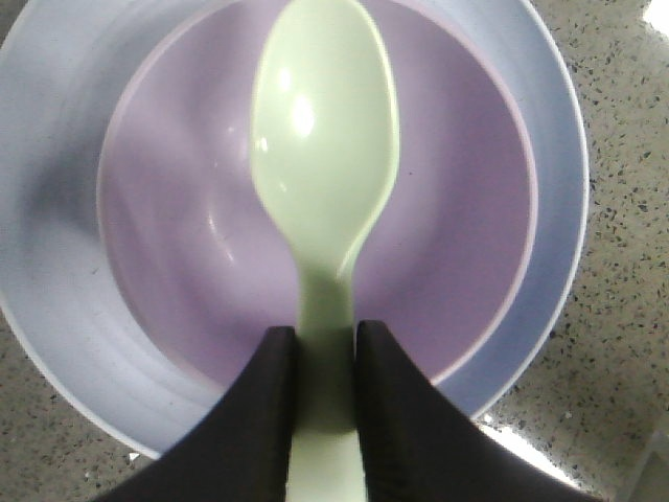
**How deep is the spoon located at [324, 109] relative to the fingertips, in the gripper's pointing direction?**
0.8 centimeters

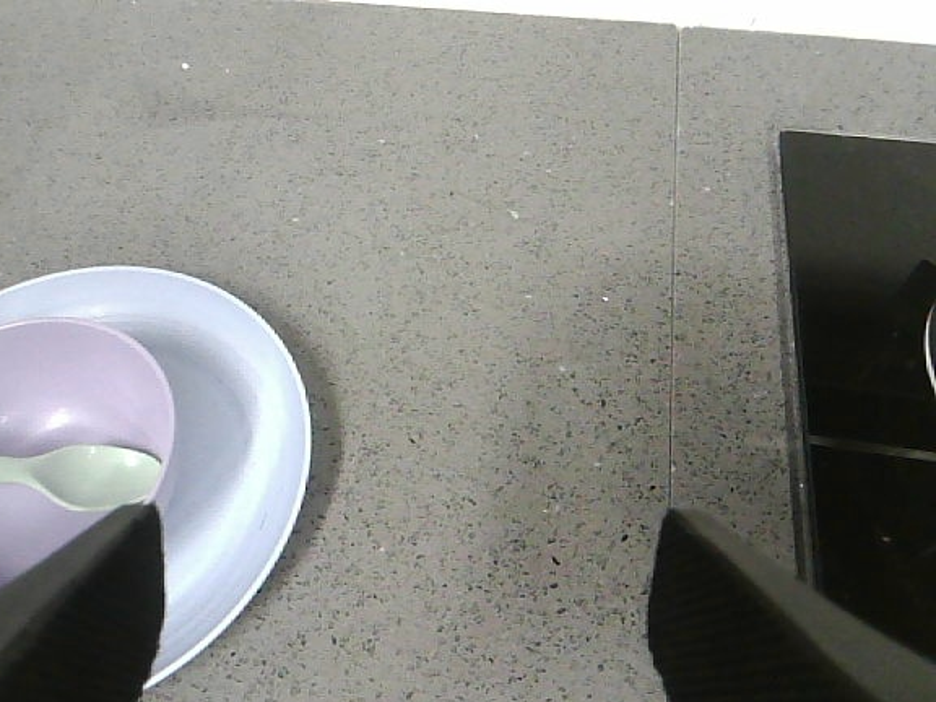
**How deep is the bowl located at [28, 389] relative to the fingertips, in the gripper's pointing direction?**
26.9 centimeters

